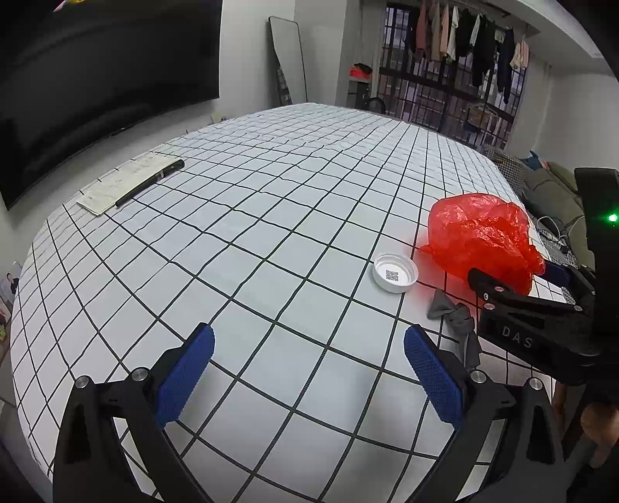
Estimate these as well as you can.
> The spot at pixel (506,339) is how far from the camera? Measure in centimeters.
9.9 cm
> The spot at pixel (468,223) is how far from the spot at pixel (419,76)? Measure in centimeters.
389.2 cm
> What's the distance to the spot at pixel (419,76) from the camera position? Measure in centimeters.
249.1 cm
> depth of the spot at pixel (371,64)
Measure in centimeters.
250.4 cm
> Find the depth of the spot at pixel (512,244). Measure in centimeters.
12.9 cm
